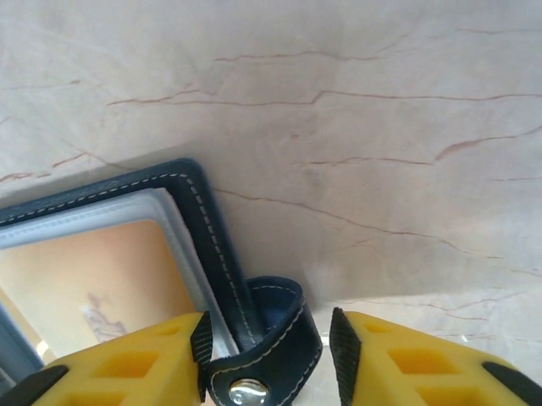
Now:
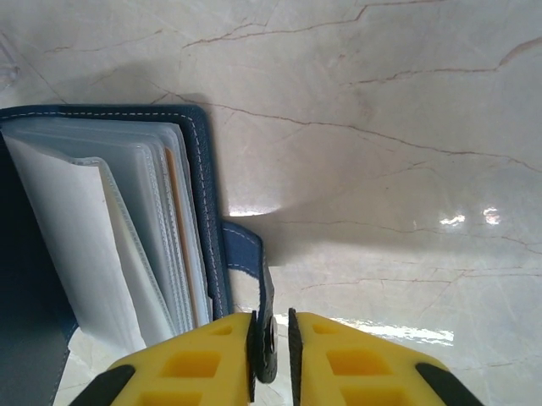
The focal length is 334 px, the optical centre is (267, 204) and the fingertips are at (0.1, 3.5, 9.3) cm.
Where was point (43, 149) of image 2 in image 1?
out of view
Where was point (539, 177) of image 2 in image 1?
[463, 255]
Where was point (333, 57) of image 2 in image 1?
[286, 135]
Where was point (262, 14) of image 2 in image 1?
[210, 83]
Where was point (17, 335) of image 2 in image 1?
out of view
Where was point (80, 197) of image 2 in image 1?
out of view
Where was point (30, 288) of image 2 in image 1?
out of view
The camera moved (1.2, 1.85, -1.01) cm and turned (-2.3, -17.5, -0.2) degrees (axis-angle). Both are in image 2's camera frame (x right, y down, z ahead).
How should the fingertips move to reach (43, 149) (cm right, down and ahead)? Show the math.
Match in image 1: out of view, so can't triangulate
Depth ≈ 9.8 cm
Right of the camera = (x - centre x) × depth / focal length = (43 - 267) × 9.8 / 334 = -6.6 cm
Down from the camera = (y - centre y) × depth / focal length = (149 - 204) × 9.8 / 334 = -1.6 cm
Offset = (right, down, depth) - fingertips = (-6.6, -1.6, 9.8) - (0.1, 3.5, 9.3) = (-6.7, -5.1, 0.5) cm
Between the fingers? no
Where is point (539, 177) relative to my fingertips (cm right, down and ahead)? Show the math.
Match in image 1: (463, 255)
Lens distortion: small
Without the rotation = (463, 255) rotated by (2.3, 17.5, 0.2) degrees = (634, 255)
Parallax in x = 634 - 539 = 95 px
Pixels from centre = 634 - 267 = 367 px
Depth = (focal length × move right - pixels from centre × move ahead) / parallax = (334 × 1.2 - 367 × (-1.01)) / 95 = (400.8 - (-370.67)) / 95 = 771.47 / 95 = 8.1 cm
Right of the camera = (x - centre x) × depth / focal length = (539 - 267) × 8.1 / 334 = 6.6 cm
Down from the camera = (y - centre y) × depth / focal length = (177 - 204) × 8.1 / 334 = -0.7 cm
Offset = (right, down, depth) - fingertips = (6.6, -0.7, 8.1) - (0.1, 3.5, 9.3) = (6.5, -4.2, -1.2) cm
Between the fingers? no
